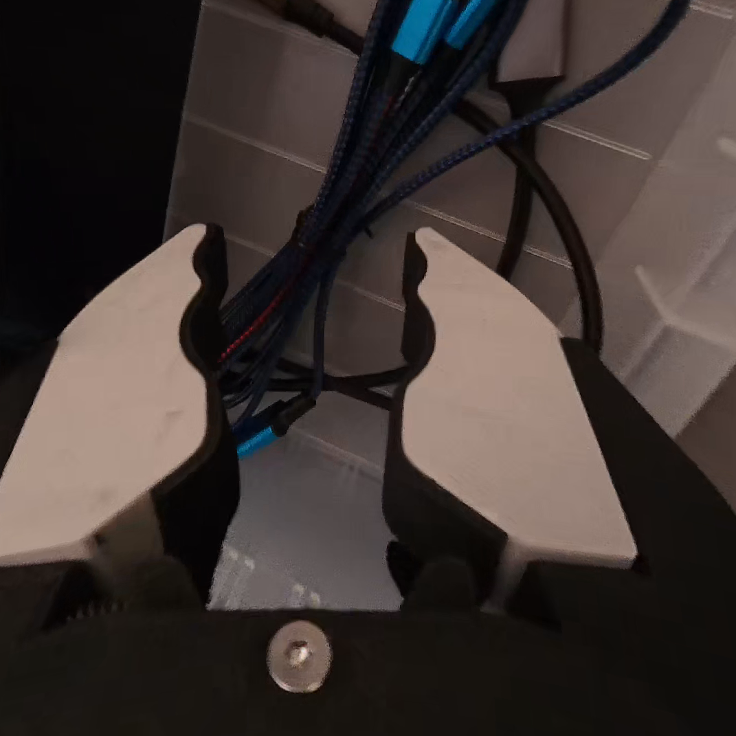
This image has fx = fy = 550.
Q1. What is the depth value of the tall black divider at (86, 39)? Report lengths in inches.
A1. 4.1

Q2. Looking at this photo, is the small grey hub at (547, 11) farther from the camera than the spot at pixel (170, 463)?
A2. Yes.

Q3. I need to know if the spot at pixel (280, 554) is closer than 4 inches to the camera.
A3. No.

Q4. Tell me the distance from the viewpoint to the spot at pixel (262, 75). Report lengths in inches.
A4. 5.9

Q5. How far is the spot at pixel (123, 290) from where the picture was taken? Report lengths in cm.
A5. 9.8

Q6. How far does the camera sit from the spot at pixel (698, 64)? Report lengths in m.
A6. 0.129

